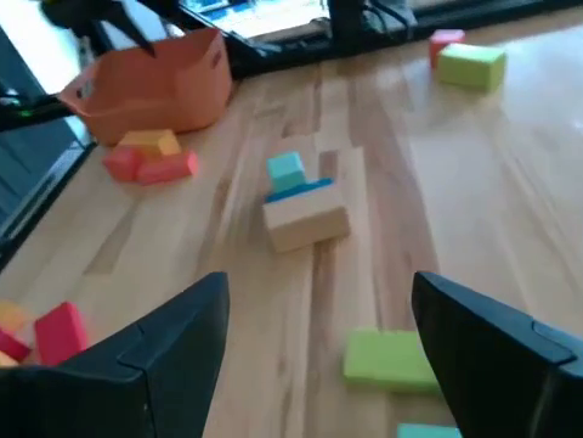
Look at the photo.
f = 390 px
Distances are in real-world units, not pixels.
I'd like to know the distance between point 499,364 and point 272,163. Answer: 29.5cm.
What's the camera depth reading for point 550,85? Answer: 38.4cm.
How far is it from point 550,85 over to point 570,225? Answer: 19.0cm.
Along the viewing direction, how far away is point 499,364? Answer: 6.9cm.
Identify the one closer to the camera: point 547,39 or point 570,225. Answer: Point 570,225.
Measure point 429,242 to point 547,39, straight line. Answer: 33.5cm.
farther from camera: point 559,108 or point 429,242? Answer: Point 559,108.
